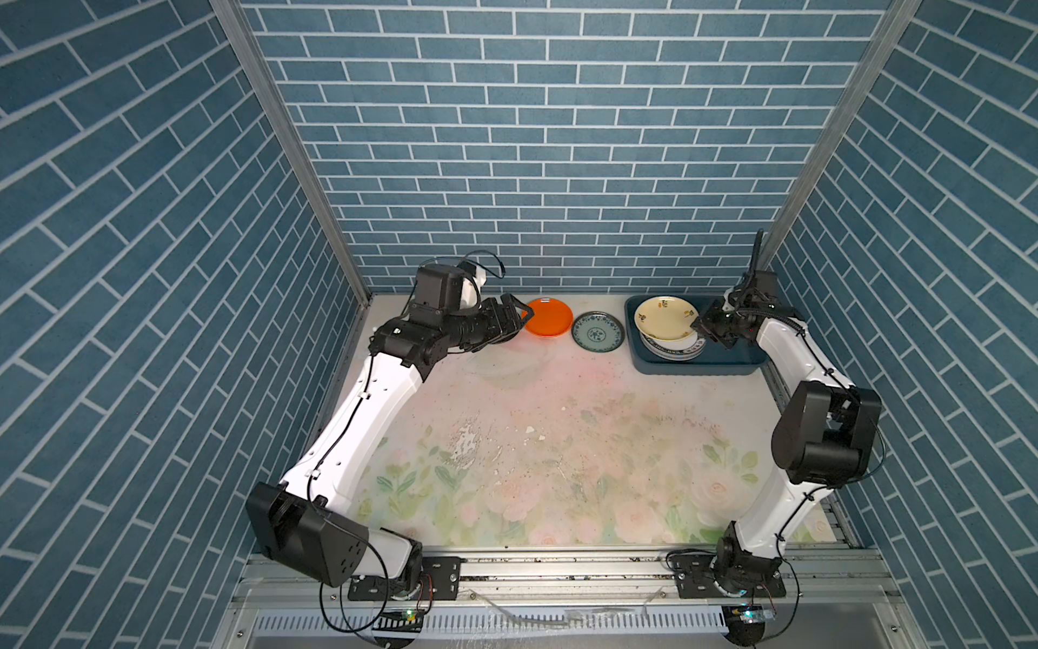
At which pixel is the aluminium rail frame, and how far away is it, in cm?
(857, 602), 73.9 cm
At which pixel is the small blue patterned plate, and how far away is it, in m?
(594, 331), 1.153 m
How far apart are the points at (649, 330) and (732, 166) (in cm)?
44.7
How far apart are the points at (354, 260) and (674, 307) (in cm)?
92.2
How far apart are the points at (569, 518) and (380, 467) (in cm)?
43.4
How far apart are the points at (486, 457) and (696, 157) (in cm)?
86.1
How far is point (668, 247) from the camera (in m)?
1.14
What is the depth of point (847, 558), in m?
0.79
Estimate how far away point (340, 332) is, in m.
1.16
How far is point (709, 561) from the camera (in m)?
0.76
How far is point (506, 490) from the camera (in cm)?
86.6
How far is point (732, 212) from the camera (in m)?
1.07
